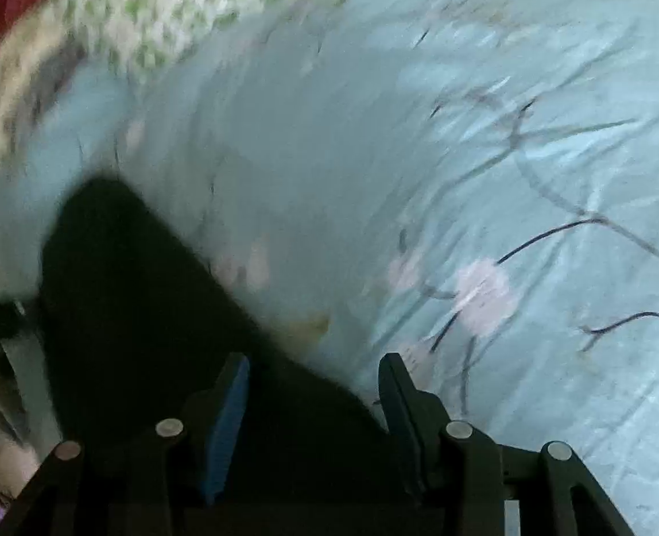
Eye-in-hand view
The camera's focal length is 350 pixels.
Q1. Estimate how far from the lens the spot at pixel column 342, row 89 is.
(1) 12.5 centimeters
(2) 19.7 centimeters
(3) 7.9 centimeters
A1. 2

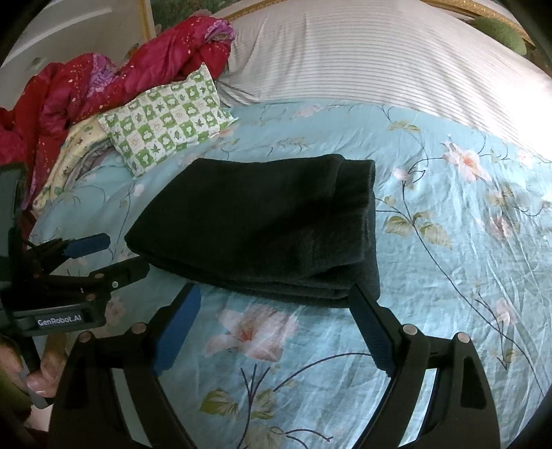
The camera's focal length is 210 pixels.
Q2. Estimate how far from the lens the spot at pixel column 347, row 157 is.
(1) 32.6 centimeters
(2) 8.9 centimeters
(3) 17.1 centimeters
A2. 1

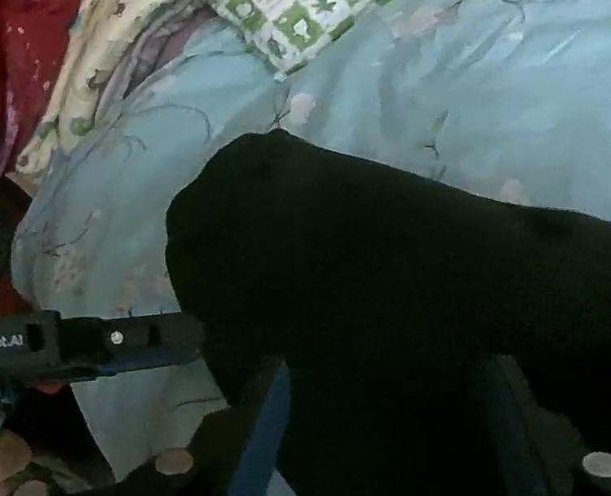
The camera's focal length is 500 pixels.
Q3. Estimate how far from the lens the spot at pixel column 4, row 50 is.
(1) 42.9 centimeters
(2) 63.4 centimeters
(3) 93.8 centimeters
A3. 1

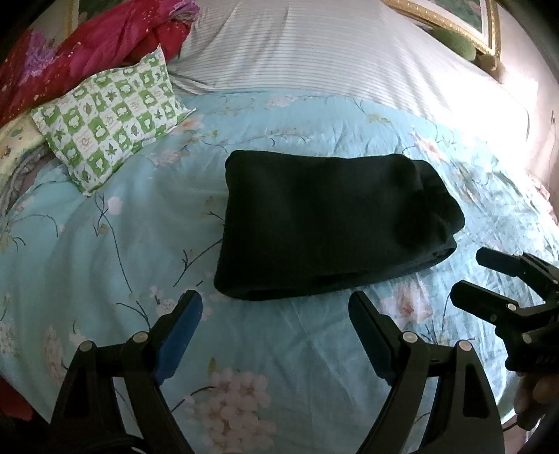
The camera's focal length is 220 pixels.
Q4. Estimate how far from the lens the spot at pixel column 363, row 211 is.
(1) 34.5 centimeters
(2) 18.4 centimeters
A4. 2

